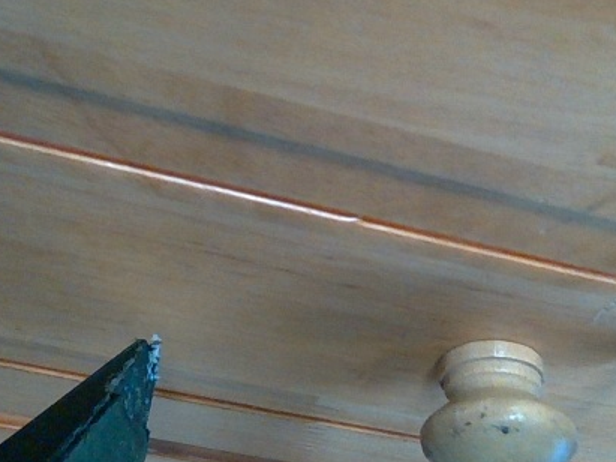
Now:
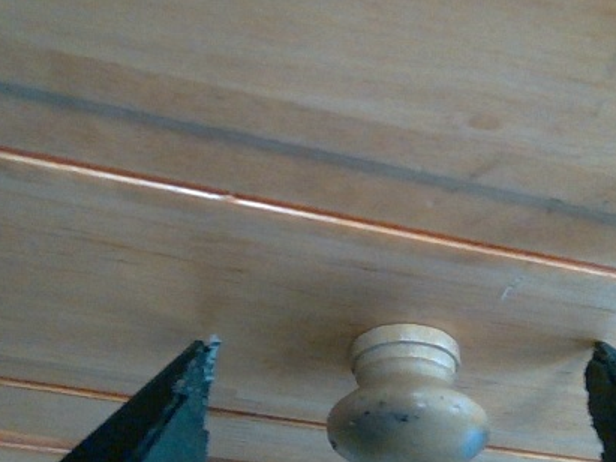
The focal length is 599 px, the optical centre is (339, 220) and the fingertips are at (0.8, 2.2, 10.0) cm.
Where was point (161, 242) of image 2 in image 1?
[283, 258]
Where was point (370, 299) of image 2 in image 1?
[467, 316]
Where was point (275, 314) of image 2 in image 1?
[373, 327]
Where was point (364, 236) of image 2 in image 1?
[477, 259]
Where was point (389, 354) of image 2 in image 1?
[482, 368]
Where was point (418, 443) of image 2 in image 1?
[516, 454]
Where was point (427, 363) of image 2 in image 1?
[519, 378]
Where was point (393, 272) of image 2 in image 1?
[496, 292]
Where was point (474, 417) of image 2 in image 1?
[568, 431]
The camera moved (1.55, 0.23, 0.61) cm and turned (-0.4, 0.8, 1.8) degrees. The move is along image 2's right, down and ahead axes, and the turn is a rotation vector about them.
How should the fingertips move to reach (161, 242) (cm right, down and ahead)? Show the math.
In image 1: (283, 258)
Lens distortion: small
Without the rotation = (283, 258) rotated by (0.4, -0.8, -1.8) degrees = (276, 256)
Shift in x = 276 - 161 = 115 px
Pixels from centre = 276 - 339 = -63 px
Depth = (focal length * move right - pixels from centre * move ahead) / shift = (599 * 1.55 - (-63) * 0.61) / 115 = (928.45 - (-38.43)) / 115 = 966.88 / 115 = 8.4 cm
Right of the camera = (x - centre x) * depth / focal length = (161 - 339) * 8.4 / 599 = -2.5 cm
Down from the camera = (y - centre y) * depth / focal length = (242 - 220) * 8.4 / 599 = 0.3 cm
Offset = (right, down, depth) - fingertips = (-2.5, 0.3, 8.4) - (0.8, 2.2, 10.0) = (-3.3, -1.9, -1.6) cm
Between the fingers? no
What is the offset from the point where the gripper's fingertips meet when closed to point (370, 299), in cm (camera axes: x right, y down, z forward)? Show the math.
In image 1: (467, 316)
Lens distortion: small
Without the rotation = (467, 316) rotated by (0.4, -0.8, -1.8) degrees = (461, 308)
Shift in x = 461 - 370 = 91 px
Pixels from centre = 461 - 339 = 122 px
Depth = (focal length * move right - pixels from centre * move ahead) / shift = (599 * 1.55 - 122 * 0.61) / 91 = (928.45 - 74.42) / 91 = 854.03 / 91 = 9.4 cm
Right of the camera = (x - centre x) * depth / focal length = (370 - 339) * 9.4 / 599 = 0.5 cm
Down from the camera = (y - centre y) * depth / focal length = (299 - 220) * 9.4 / 599 = 1.2 cm
Offset = (right, down, depth) - fingertips = (0.5, 1.2, 9.4) - (0.8, 2.2, 10.0) = (-0.3, -1.0, -0.6) cm
Between the fingers? maybe
